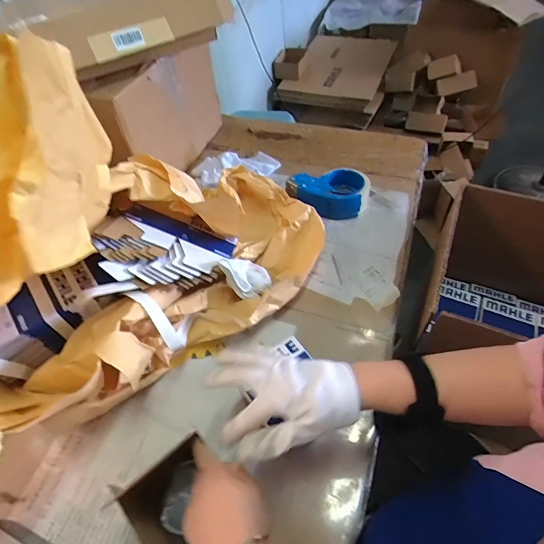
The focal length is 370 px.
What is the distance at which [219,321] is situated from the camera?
23.21 inches

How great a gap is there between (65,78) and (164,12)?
1.308 ft

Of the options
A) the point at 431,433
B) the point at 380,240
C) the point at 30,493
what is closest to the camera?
the point at 431,433

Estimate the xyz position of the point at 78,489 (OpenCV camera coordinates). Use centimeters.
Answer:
(-26.2, 29.4, 50.3)

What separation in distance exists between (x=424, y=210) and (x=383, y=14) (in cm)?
108.3

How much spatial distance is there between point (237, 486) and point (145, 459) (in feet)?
0.737

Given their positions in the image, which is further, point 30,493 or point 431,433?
point 30,493

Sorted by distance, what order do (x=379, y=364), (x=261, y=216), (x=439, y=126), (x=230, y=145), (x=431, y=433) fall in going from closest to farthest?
1. (x=379, y=364)
2. (x=431, y=433)
3. (x=261, y=216)
4. (x=230, y=145)
5. (x=439, y=126)

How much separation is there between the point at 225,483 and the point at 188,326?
0.903 ft

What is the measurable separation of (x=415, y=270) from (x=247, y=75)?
1021 mm

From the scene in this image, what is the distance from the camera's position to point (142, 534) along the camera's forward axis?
0.358 meters

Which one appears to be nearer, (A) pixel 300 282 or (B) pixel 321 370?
(B) pixel 321 370

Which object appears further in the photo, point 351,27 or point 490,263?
point 351,27

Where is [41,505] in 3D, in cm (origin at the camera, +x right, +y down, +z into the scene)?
(-30.6, 31.0, 49.3)

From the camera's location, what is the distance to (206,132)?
2.961 feet

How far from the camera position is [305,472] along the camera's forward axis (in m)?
0.502

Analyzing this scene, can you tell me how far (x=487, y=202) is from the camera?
70.4cm

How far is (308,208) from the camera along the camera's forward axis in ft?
2.268

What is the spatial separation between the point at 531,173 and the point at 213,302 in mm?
2030

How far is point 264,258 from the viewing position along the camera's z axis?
692 millimetres

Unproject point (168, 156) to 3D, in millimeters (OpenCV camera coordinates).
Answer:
(-228, -256, 820)

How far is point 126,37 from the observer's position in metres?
0.616

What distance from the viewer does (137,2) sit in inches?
27.70
